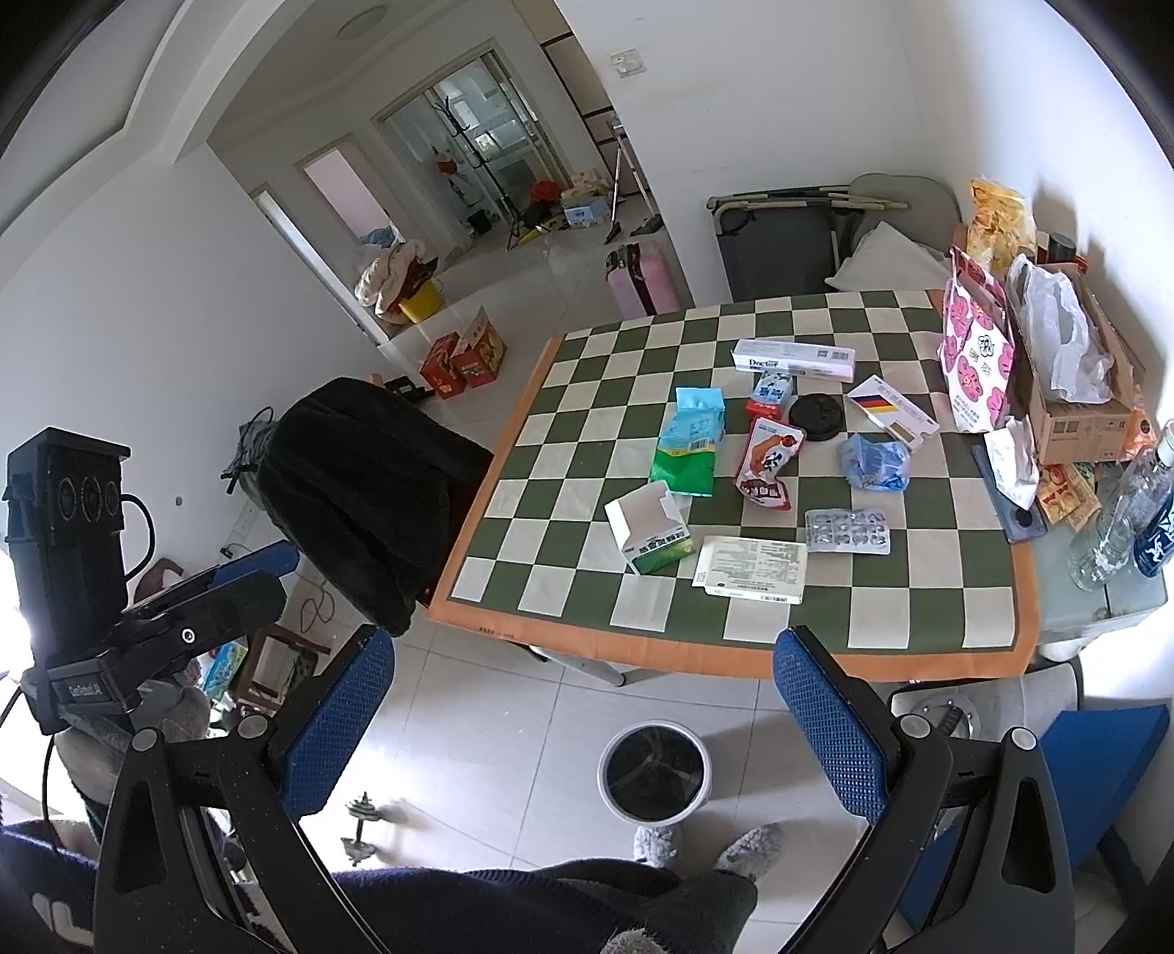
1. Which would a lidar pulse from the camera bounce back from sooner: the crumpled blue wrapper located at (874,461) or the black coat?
the crumpled blue wrapper
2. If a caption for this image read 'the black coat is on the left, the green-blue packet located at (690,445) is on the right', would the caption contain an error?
no
